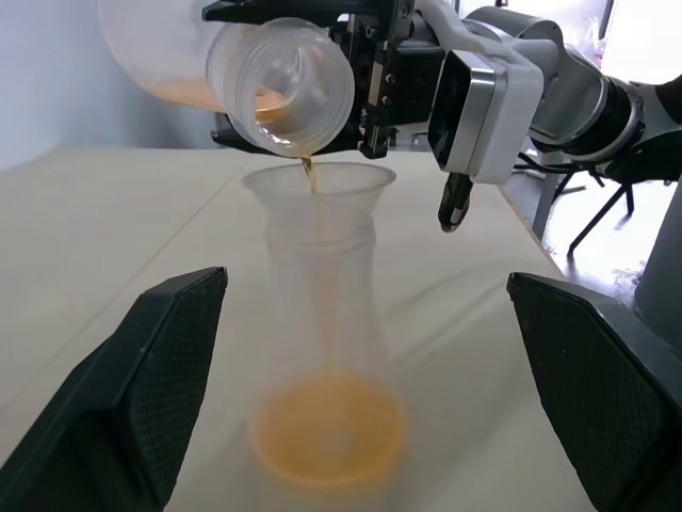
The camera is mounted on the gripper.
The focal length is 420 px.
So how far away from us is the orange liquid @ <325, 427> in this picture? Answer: approx. 22 centimeters
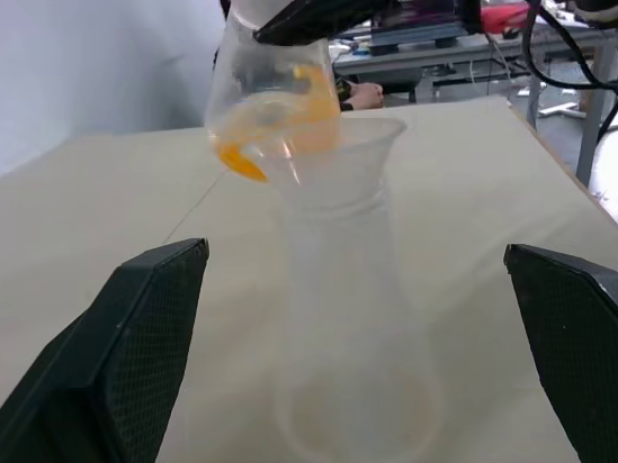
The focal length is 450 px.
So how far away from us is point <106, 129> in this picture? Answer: approx. 88 centimeters
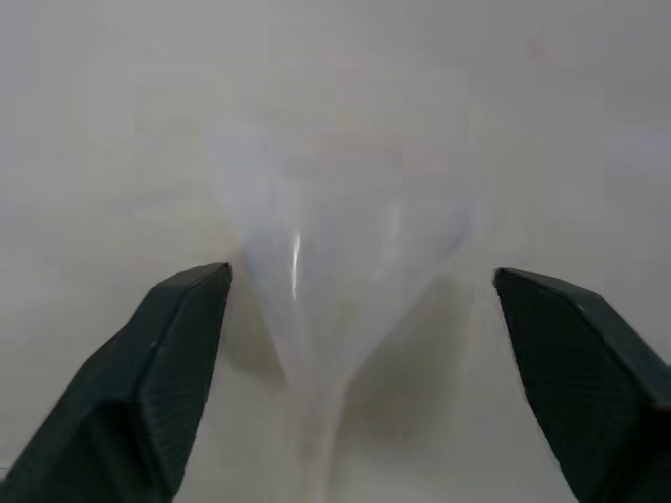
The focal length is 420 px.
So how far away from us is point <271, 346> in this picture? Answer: approx. 10 centimeters
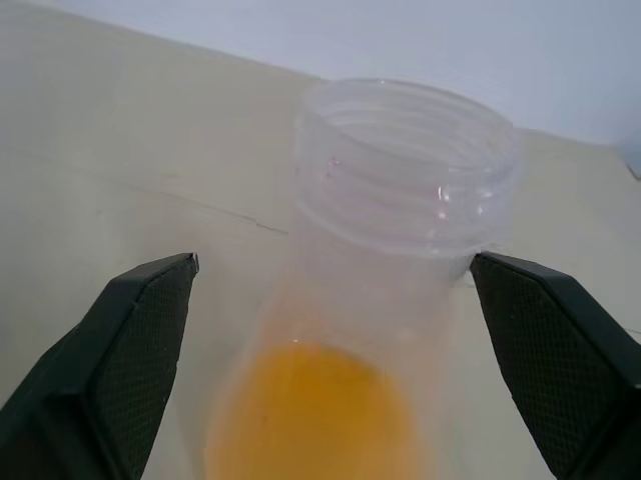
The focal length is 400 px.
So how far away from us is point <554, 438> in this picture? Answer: approx. 7 centimeters
